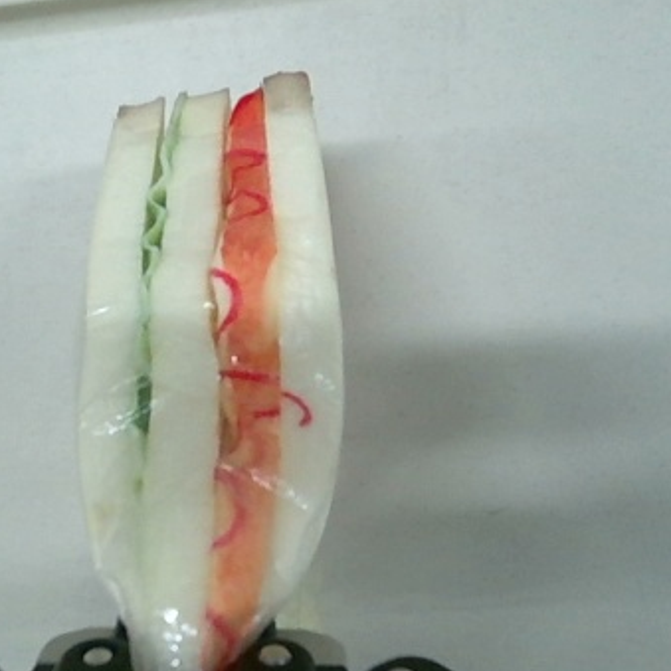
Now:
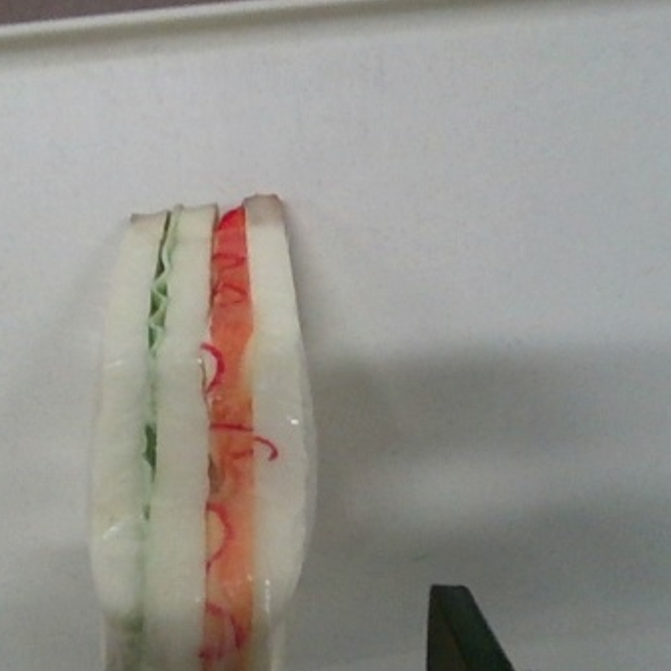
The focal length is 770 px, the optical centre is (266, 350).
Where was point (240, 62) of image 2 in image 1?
[321, 15]
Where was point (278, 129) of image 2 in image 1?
[358, 83]
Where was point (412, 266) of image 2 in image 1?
[492, 218]
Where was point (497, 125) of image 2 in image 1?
[580, 75]
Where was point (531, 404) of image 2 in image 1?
[610, 357]
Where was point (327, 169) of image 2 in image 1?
[407, 122]
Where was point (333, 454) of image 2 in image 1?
[411, 406]
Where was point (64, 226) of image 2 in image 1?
hidden
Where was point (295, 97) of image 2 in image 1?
[376, 50]
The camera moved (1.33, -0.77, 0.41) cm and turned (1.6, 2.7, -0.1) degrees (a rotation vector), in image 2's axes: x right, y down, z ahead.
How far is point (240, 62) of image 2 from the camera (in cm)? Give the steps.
Same point in image 1: (321, 15)
Lens distortion: small
With the camera's turn undone = (321, 15) rotated by (-1.6, -2.7, 0.1) degrees = (285, 41)
Parallax in x = 285 - 240 = 45 px
Pixels from centre = 285 - 266 = 19 px
Depth = (focal length * move right - pixels from centre * move ahead) / parallax = (770 * 1.33 - 19 * 0.41) / 45 = (1024.1 - 7.79) / 45 = 1016.31 / 45 = 22.6 cm
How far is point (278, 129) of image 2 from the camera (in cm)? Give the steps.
Same point in image 1: (358, 83)
Lens distortion: small
With the camera's turn undone = (358, 83) rotated by (-1.6, -2.7, 0.1) degrees = (321, 108)
Parallax in x = 321 - 278 = 43 px
Pixels from centre = 321 - 266 = 55 px
Depth = (focal length * move right - pixels from centre * move ahead) / parallax = (770 * 1.33 - 55 * 0.41) / 43 = (1024.1 - 22.55) / 43 = 1001.55 / 43 = 23.3 cm
